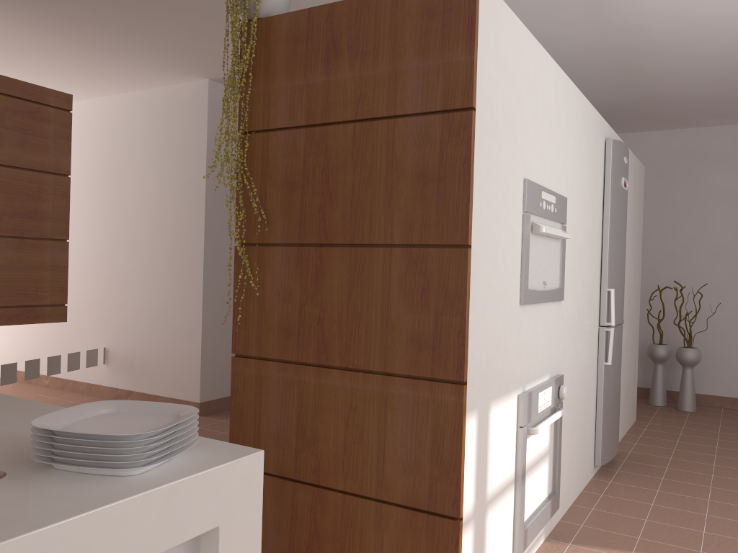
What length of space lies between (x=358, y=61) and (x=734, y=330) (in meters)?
4.96

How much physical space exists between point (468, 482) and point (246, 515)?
979 mm

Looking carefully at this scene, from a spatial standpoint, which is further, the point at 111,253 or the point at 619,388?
the point at 111,253

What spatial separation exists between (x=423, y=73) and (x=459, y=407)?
1007 mm

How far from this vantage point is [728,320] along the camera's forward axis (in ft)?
18.5

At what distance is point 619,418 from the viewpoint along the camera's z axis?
156 inches

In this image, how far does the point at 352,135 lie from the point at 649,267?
4.74 metres

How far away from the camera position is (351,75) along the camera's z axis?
2062 mm

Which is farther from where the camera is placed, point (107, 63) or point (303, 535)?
point (107, 63)

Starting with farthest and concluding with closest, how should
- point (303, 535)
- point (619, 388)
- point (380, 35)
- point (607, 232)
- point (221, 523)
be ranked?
1. point (619, 388)
2. point (607, 232)
3. point (303, 535)
4. point (380, 35)
5. point (221, 523)

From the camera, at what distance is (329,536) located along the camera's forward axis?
82.5 inches

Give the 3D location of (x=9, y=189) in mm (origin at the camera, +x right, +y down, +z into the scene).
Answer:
(-1739, -420, 3094)

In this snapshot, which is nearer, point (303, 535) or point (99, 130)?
point (303, 535)

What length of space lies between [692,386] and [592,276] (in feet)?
8.99

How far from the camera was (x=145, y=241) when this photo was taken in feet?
16.6

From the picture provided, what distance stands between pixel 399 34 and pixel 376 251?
673 mm

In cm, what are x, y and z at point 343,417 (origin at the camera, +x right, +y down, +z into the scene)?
(-8, 46, 207)

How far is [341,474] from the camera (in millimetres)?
2073

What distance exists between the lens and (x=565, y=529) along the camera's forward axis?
9.27 ft

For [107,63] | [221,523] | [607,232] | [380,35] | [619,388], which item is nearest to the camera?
[221,523]

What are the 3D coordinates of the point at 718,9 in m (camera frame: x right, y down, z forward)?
(1.77, -1.36, 3.24)

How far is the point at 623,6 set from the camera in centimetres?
323

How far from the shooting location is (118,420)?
1075 mm
